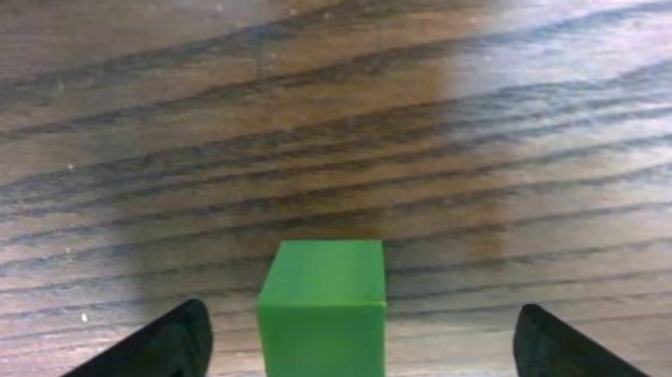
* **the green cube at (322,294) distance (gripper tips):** 2.1 cm
